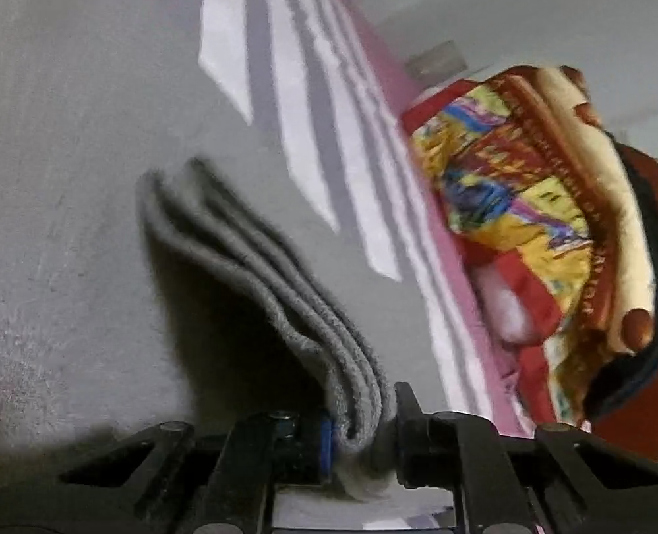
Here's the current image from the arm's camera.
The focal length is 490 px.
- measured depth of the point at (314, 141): 43.4 cm
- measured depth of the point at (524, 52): 162.4 cm
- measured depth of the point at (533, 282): 75.6 cm
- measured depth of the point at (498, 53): 169.0 cm
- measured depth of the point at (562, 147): 84.1 cm
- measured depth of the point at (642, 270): 70.1 cm
